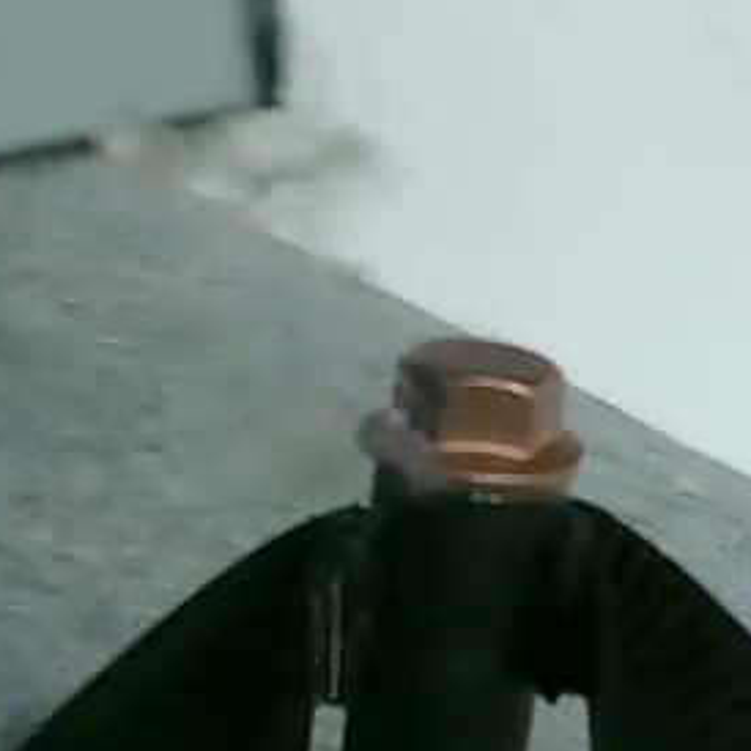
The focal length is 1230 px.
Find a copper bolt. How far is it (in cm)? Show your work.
Pixel: (475, 420)
Edges: (466, 485), (480, 340)
Apparent size = sqrt((480 - 466)^2 + (485 - 340)^2) = 146 px
Real size ≈ 1.4 cm
Depth = focal length * real size / apparent size = 1230 * 1.4 / 146 = 11.8 cm
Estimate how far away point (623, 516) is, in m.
0.397
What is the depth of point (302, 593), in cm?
11.2
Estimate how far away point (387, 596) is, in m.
0.120
